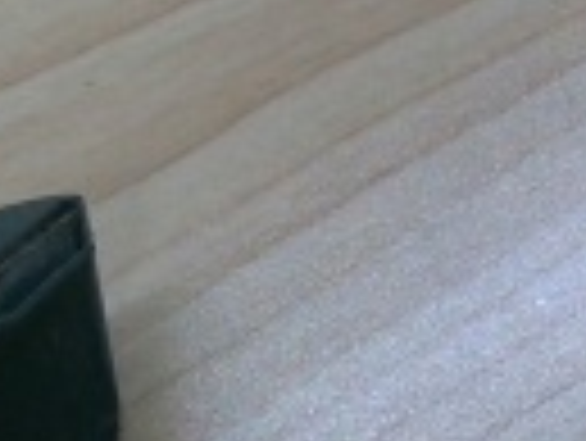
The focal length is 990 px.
1. So how far away from us is pixel (156, 179) in this picture? Answer in a sentence.
From the look of it, pixel (156, 179) is 0.113 meters from the camera.
2. how far is it pixel (324, 93) to pixel (211, 215)
Answer in a sentence.
The 3D distance between pixel (324, 93) and pixel (211, 215) comes to 0.019 meters.
3. From this vantage point, how far off is pixel (501, 165)? Answer in a sentence.
The range from the camera to pixel (501, 165) is 0.106 meters.
4. How much distance separates the camera from pixel (211, 215)? Answer in a sentence.
Measured from the camera, pixel (211, 215) is 0.110 meters away.
5. i need the depth for pixel (111, 61)
Answer in a sentence.
From the lens, pixel (111, 61) is about 0.121 meters away.
